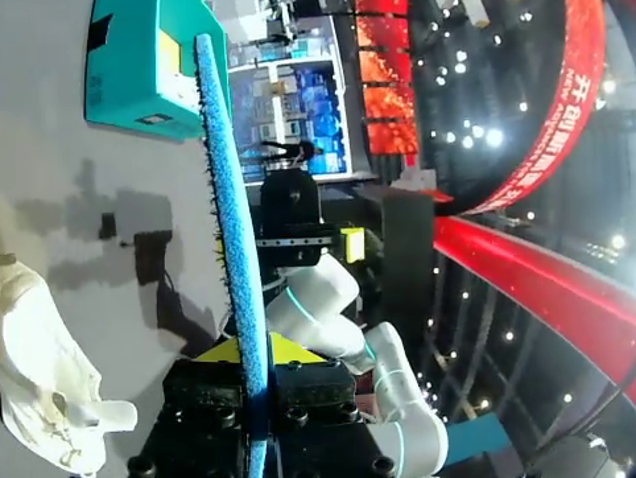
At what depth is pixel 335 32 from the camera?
201.37 inches

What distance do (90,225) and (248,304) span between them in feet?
1.277

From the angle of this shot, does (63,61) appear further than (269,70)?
No

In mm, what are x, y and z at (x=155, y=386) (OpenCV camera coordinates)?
(-309, 298, 428)

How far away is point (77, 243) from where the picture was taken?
278 mm

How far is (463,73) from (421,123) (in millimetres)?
1718

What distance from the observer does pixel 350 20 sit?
196.40 inches

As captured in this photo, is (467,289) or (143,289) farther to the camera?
(467,289)

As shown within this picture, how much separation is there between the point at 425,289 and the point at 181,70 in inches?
108.38

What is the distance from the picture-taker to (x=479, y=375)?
4.758 meters

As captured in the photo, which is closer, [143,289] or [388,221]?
[143,289]

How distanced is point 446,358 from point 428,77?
6575 millimetres

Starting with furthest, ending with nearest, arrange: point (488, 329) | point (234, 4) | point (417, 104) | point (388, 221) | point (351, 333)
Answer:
point (417, 104) > point (488, 329) > point (234, 4) > point (388, 221) > point (351, 333)

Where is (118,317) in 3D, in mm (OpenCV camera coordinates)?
(-320, 133, 357)

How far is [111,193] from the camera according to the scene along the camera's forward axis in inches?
14.15

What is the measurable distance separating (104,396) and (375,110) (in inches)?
261.97

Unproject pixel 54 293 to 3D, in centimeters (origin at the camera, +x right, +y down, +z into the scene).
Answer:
(-32.2, 7.3, 22.7)

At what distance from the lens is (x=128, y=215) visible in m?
0.409

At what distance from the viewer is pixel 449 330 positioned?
580.0 centimetres

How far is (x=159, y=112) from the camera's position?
35.3 cm

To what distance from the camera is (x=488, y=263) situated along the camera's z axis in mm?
3786

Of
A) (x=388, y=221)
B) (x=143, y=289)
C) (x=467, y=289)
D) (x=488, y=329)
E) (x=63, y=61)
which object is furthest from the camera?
(x=467, y=289)

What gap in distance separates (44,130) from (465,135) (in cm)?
618.6
